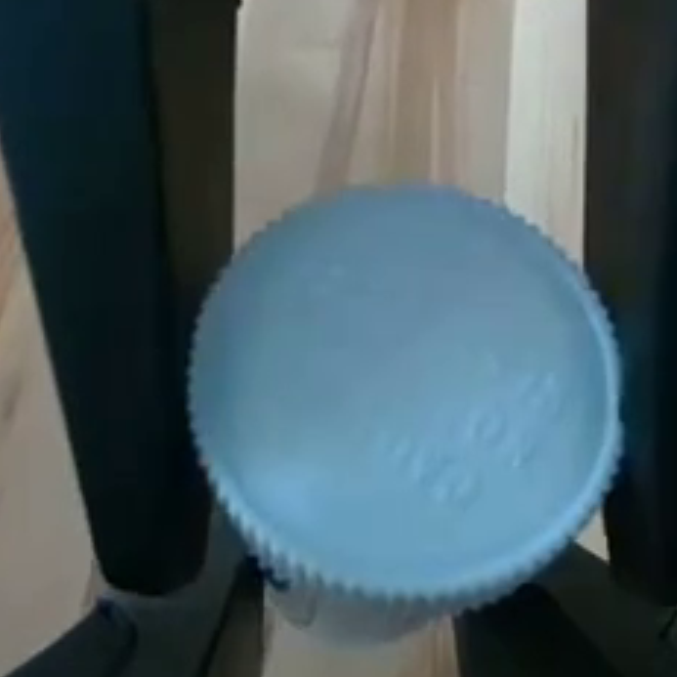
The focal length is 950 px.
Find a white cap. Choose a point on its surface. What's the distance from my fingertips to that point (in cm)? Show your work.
Where the fingertips would meet: pixel (372, 534), depth ≈ 11.0 cm
White cap: pixel (405, 344), depth ≈ 6.6 cm
Ahead = object depth − fingertip depth = 6.6 − 11.0 = -4.4 cm
Right of the fingertips ≈ -0.2 cm
Down from the fingertips ≈ -2.1 cm
Straight-line distance = √(ahead² + right² + down²) = √((-4.4)² + (-0.2)² + (-2.1)²) = 4.9 cm
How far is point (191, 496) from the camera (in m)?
0.069
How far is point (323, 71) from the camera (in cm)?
30.1
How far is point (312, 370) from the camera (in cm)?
6.5
